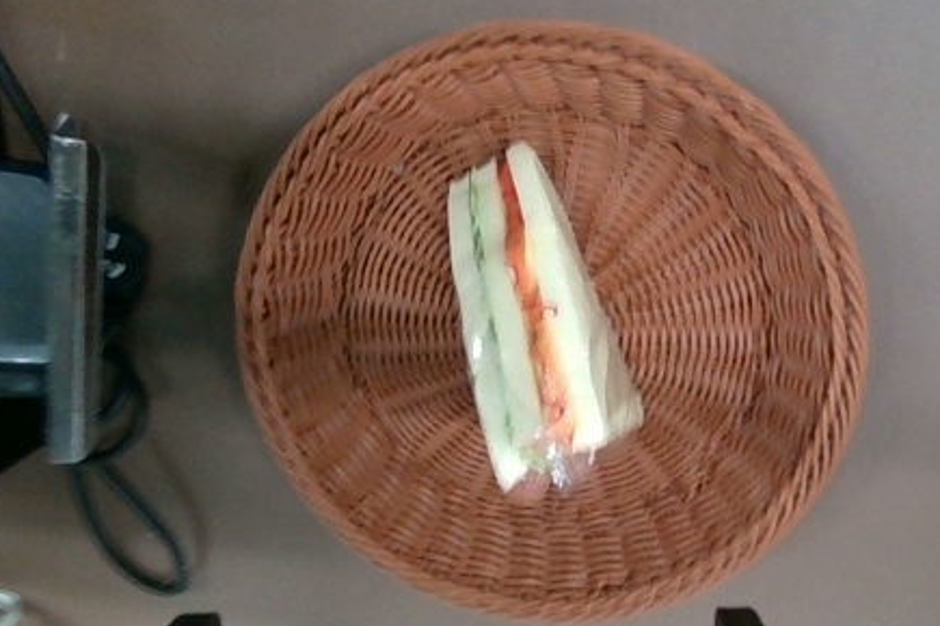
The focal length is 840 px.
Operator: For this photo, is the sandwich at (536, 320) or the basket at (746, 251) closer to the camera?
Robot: the sandwich
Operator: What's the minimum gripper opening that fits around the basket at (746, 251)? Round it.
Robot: 11 in
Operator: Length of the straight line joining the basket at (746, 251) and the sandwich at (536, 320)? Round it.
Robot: 5 in
